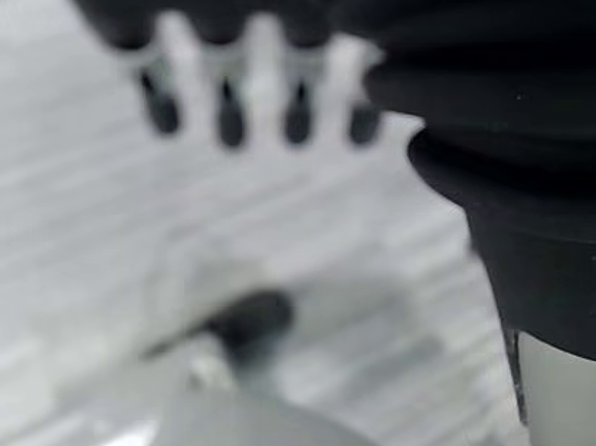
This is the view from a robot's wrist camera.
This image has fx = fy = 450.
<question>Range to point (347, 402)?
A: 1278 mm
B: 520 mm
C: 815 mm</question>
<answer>B</answer>
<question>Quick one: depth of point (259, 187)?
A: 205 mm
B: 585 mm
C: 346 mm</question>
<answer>B</answer>
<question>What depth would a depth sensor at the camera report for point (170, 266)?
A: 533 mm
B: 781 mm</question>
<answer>A</answer>
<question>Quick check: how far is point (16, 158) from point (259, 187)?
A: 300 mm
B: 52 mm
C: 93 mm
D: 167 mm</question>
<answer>A</answer>
